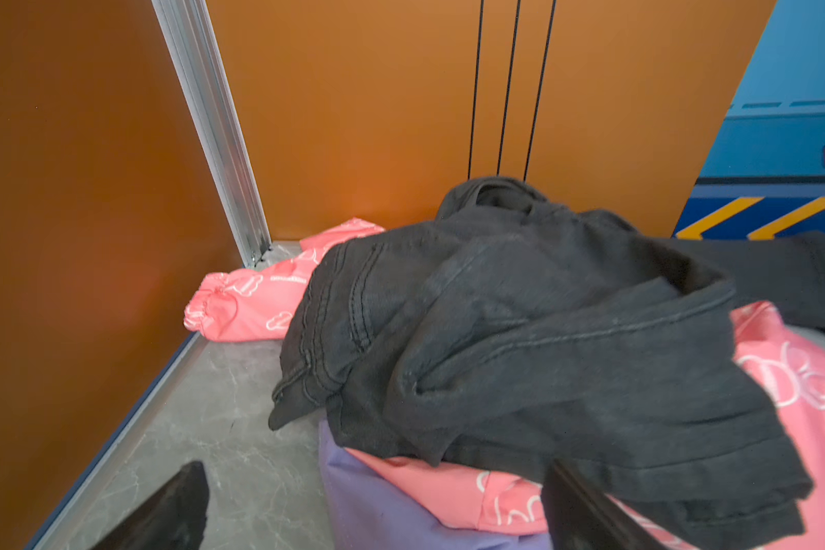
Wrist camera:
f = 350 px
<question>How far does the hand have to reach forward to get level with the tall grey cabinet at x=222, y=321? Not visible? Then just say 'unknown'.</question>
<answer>unknown</answer>
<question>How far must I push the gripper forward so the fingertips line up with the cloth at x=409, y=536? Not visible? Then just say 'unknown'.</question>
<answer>about 2.1 inches</answer>
